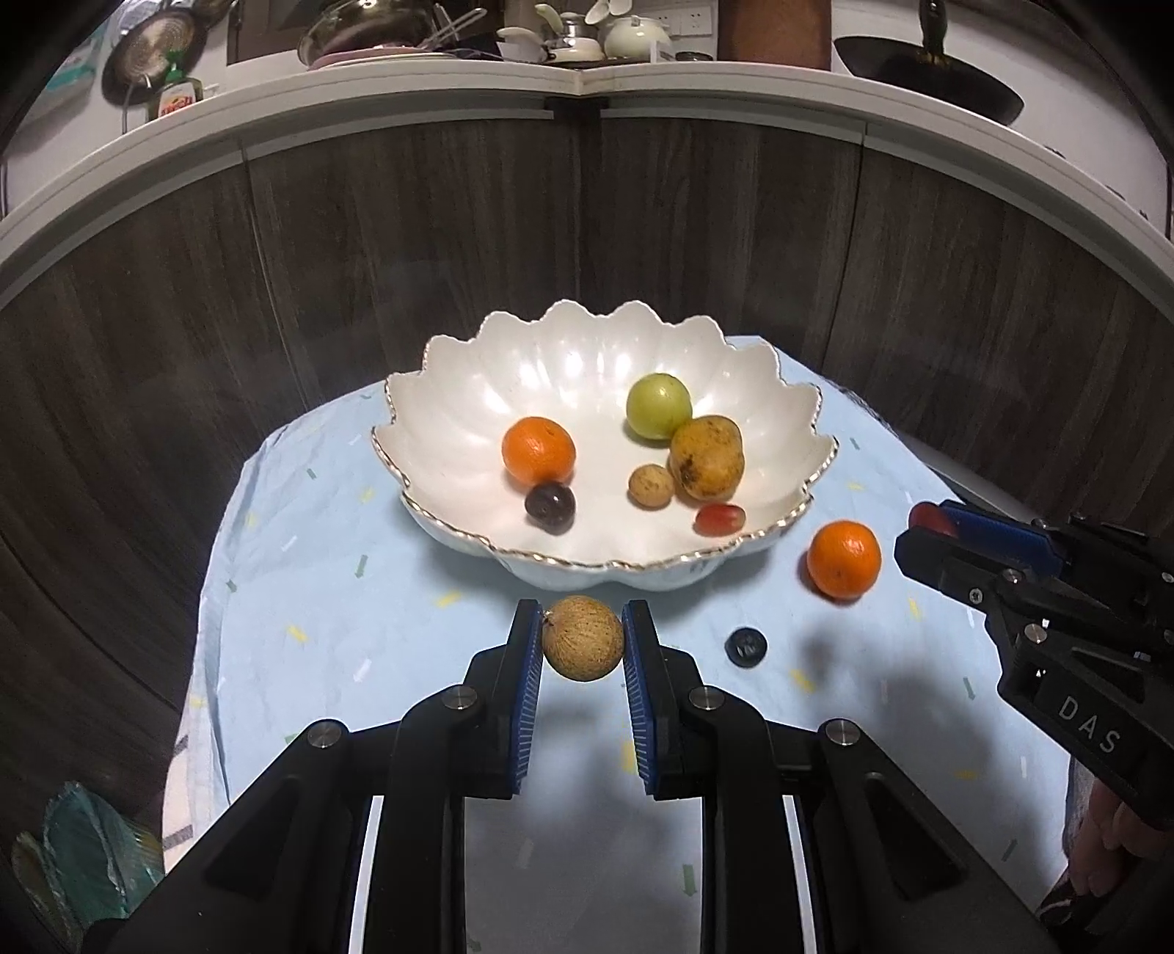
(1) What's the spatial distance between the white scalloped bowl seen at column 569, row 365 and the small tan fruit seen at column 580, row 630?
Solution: 297 millimetres
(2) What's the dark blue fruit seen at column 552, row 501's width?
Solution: 29 millimetres
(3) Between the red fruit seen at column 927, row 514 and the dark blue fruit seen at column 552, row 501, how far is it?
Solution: 187 millimetres
